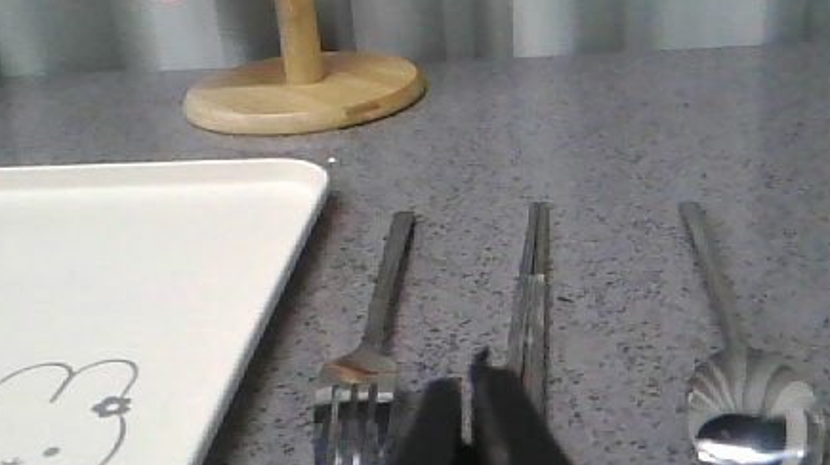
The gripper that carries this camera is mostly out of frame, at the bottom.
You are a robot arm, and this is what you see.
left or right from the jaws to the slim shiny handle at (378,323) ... left
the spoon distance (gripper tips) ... 17 centimeters
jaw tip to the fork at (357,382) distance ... 17 centimeters
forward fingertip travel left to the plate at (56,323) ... 21 centimeters
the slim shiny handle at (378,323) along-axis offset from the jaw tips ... 20 centimeters
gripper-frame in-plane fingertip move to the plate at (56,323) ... left: 15 centimeters; down: 10 centimeters
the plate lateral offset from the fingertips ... left: 15 centimeters
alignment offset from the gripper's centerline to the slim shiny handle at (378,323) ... left: 3 centimeters; down: 9 centimeters
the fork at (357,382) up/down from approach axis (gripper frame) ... down: 8 centimeters
